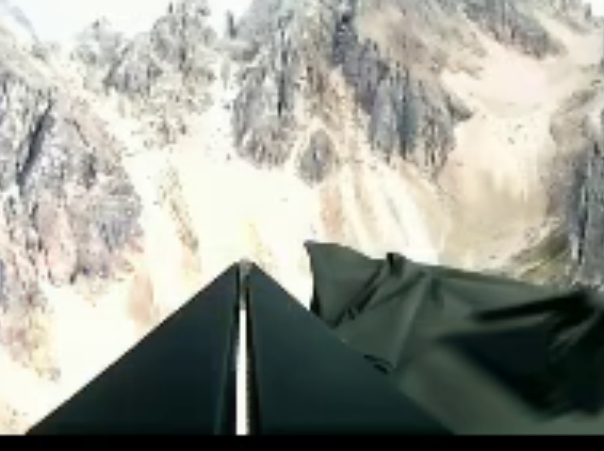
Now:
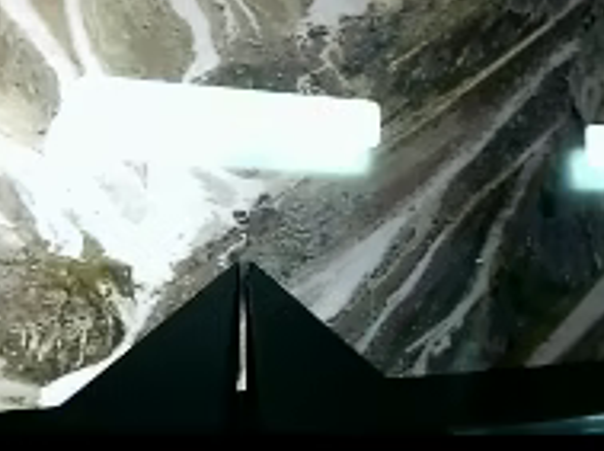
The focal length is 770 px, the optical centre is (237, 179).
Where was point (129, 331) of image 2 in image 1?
out of view
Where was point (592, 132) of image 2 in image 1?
out of view
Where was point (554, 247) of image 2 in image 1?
out of view
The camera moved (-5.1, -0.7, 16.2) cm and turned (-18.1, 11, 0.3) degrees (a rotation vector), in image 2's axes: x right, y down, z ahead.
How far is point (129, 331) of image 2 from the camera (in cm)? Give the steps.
Same point in image 1: out of view, so can't triangulate
Depth by eye ≈ 54.9 cm
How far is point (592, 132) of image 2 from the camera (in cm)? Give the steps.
Same point in image 1: out of view, so can't triangulate
Depth by eye ≈ 71.2 cm
